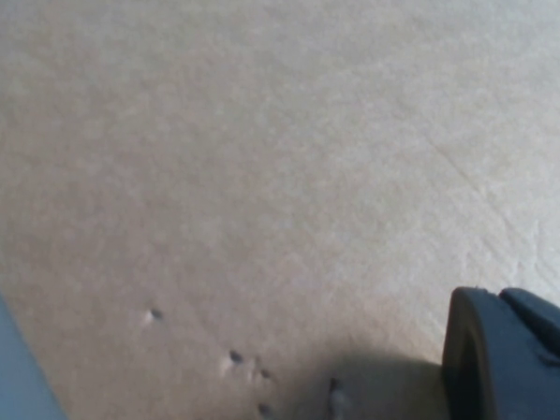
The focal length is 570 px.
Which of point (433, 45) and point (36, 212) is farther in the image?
point (433, 45)

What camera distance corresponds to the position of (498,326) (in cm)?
9.8

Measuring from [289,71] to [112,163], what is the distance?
56 mm

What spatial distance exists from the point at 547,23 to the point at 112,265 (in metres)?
0.191

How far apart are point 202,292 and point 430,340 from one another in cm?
4.8

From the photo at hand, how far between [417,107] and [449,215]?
36 millimetres

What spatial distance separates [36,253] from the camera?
0.314ft

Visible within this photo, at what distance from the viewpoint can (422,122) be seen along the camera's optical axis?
0.155 metres

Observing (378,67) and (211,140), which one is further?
(378,67)

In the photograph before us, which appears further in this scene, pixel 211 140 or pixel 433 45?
pixel 433 45

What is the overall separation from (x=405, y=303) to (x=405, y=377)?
0.016 meters

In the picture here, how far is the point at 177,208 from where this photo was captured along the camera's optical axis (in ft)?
0.362

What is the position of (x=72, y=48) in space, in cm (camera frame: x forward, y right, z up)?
(12.4, -4.5, 3.5)

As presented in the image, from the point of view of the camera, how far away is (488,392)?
0.079 meters

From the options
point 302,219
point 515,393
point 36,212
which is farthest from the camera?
point 302,219

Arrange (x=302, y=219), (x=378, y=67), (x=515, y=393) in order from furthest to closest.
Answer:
(x=378, y=67), (x=302, y=219), (x=515, y=393)

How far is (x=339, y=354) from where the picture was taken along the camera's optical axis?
0.349ft

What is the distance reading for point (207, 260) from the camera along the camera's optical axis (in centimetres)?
10.6

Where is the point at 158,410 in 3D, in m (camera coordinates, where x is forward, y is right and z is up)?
(0.089, -0.019, -0.031)

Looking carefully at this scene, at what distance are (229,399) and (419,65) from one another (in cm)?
11.7

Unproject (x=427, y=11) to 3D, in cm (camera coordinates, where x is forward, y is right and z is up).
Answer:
(18.9, 4.8, 6.5)

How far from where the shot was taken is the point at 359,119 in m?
0.146

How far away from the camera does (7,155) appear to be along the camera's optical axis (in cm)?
10.4
